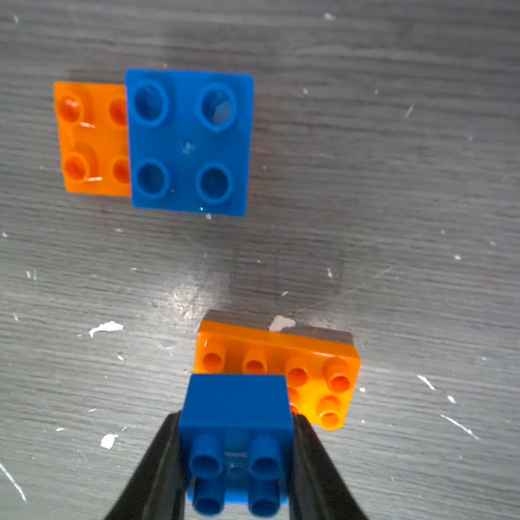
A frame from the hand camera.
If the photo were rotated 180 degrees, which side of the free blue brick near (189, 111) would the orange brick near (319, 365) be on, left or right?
Left.
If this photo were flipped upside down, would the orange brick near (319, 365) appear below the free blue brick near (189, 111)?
No.
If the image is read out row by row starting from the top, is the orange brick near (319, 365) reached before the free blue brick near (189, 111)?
No.
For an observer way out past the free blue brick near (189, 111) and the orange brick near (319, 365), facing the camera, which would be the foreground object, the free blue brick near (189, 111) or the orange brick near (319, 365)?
The orange brick.
